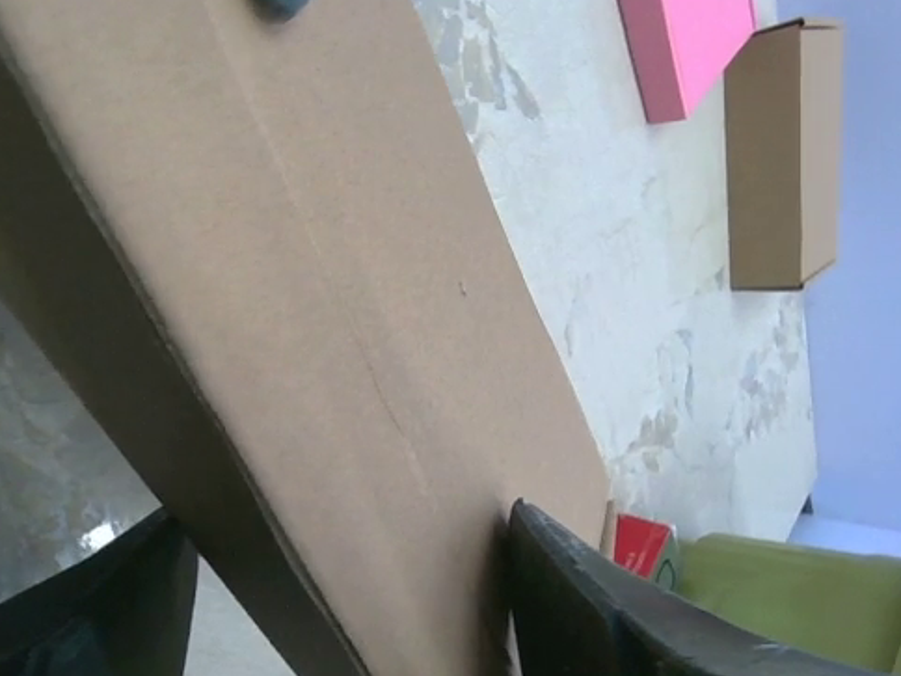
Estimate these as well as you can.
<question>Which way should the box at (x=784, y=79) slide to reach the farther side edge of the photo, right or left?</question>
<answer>left</answer>
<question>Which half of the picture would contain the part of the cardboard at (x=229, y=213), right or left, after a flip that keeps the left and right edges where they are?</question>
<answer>left</answer>
